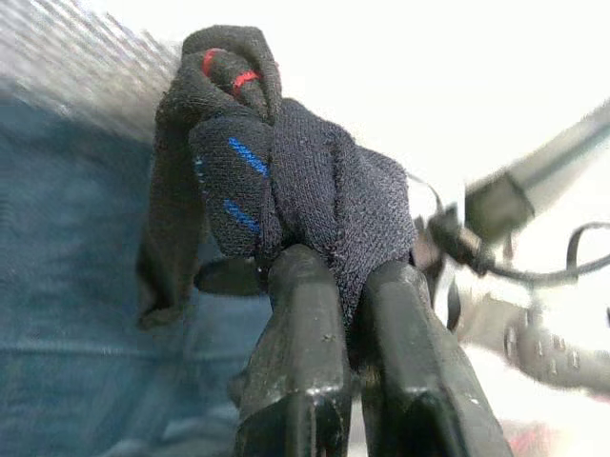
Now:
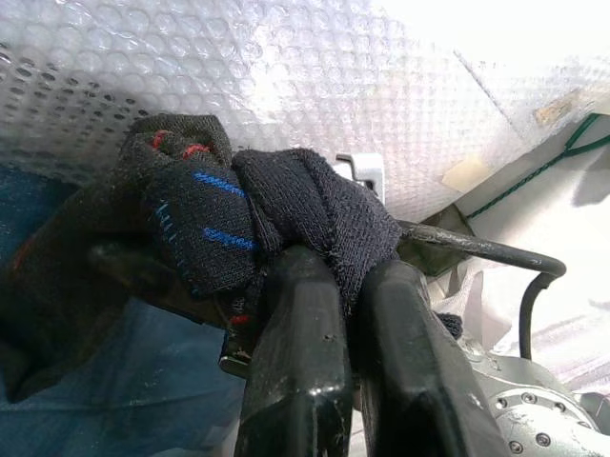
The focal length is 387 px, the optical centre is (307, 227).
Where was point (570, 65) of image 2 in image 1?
out of view
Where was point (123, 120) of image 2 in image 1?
hidden
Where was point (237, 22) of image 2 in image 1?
out of view
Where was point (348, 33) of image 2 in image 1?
out of view
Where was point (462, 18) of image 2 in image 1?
out of view
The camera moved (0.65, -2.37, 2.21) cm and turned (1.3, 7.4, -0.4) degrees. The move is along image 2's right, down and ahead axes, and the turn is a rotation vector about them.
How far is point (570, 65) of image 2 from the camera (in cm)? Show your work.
In image 1: out of view, so can't triangulate
Estimated depth ≈ 27.1 cm
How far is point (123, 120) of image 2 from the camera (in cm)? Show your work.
In image 1: hidden, so can't triangulate
Estimated depth ≈ 17.4 cm
